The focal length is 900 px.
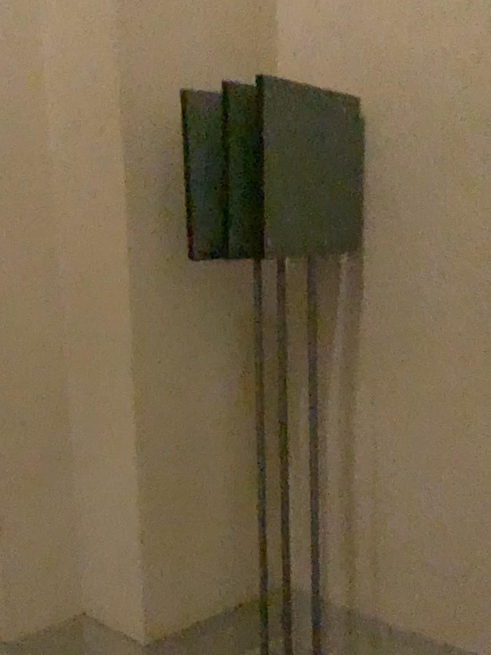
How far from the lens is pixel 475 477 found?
7.72 feet

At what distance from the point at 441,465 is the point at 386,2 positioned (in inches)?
47.9

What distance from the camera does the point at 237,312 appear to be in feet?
8.69

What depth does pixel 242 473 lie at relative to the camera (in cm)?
273

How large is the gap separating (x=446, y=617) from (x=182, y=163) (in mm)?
1425

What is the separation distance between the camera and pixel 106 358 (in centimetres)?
246

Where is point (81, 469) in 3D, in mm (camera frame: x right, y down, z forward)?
(-474, 408, 2546)

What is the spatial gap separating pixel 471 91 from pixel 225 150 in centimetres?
61

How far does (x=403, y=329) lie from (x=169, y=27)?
101 centimetres

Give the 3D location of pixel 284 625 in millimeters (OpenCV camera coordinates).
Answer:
(129, 973, 2869)

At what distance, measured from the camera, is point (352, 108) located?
2.46 metres

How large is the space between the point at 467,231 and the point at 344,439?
0.72m

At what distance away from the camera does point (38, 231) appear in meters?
2.47

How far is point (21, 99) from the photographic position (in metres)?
2.44

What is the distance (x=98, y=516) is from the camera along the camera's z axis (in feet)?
8.39

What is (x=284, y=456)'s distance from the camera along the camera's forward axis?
2768 mm

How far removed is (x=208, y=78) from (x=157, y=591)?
144 cm

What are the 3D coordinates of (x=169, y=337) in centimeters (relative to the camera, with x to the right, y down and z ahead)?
(-21, 3, 249)
